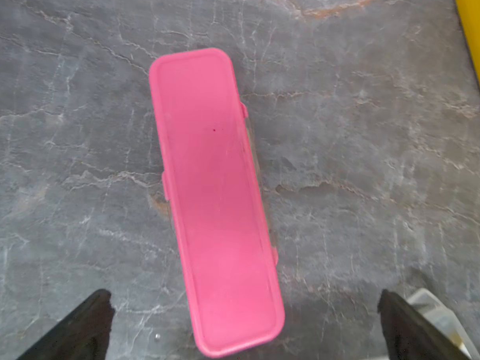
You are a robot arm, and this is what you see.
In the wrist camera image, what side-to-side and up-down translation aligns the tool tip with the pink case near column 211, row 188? 0.018 metres left, 0.009 metres up
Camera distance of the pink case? 0.141 metres
